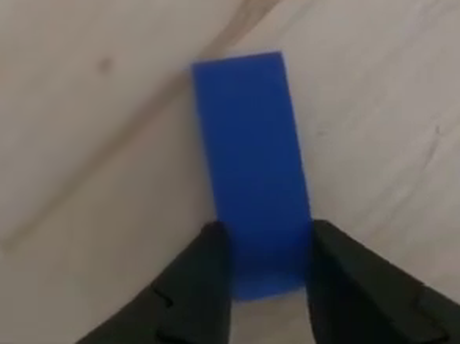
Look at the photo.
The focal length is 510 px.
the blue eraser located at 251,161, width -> around 1.7 cm
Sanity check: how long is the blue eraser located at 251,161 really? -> around 4.5 cm
